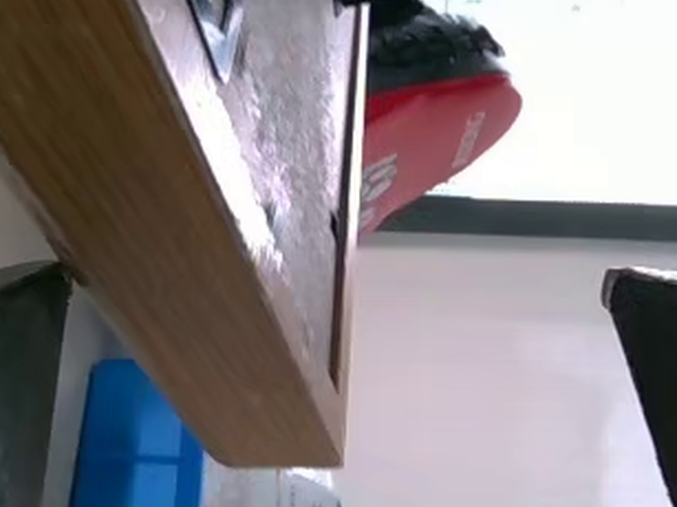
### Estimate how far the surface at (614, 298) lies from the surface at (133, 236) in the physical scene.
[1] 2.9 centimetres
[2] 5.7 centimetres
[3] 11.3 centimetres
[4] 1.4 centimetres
2

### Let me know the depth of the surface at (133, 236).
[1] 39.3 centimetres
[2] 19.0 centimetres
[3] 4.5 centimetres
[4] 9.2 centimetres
4

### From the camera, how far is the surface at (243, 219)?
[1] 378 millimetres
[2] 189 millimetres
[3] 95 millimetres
3

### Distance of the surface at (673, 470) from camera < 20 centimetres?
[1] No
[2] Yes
2

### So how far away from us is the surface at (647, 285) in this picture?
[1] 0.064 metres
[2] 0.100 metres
2

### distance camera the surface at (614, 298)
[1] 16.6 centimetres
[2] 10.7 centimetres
2

